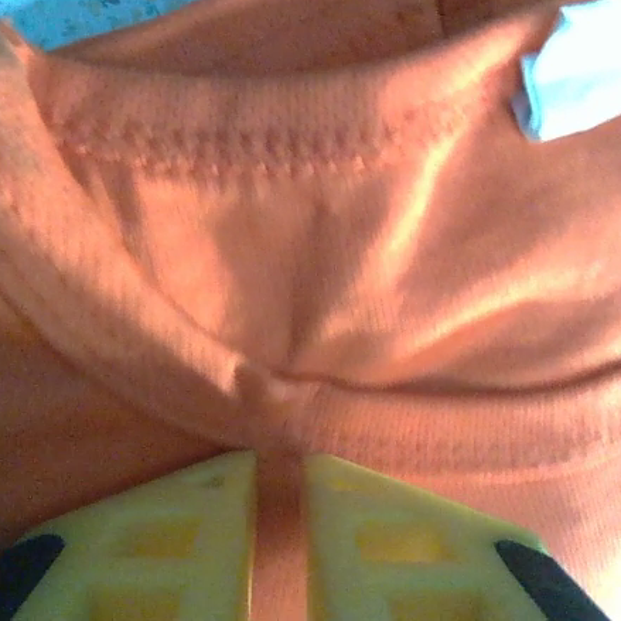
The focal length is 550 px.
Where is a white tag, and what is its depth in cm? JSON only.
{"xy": [593, 62], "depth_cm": 8.0}
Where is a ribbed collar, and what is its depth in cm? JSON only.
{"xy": [86, 317], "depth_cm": 7.0}
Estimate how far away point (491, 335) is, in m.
0.090
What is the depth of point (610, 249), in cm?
9.4
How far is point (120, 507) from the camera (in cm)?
7.1
